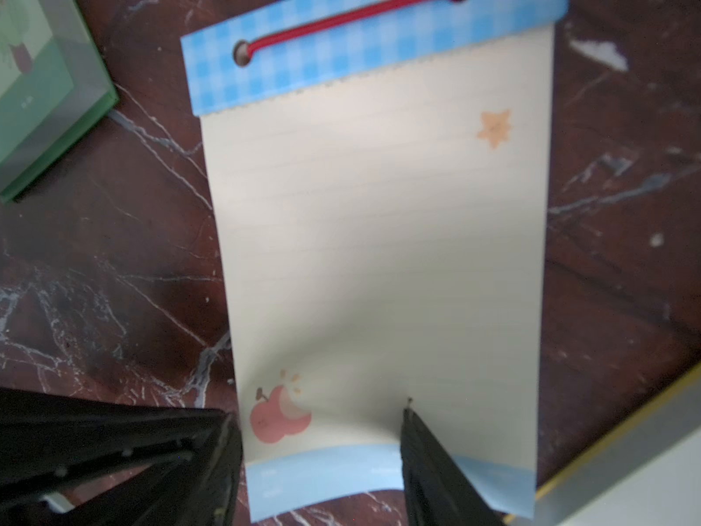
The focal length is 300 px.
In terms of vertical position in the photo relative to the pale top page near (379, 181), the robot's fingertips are further down.
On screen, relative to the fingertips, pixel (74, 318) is higher.
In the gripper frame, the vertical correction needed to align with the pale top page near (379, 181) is 6.8 cm up.
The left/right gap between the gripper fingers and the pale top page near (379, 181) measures 1.7 cm to the right.
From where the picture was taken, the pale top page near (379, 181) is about 8.5 cm away.
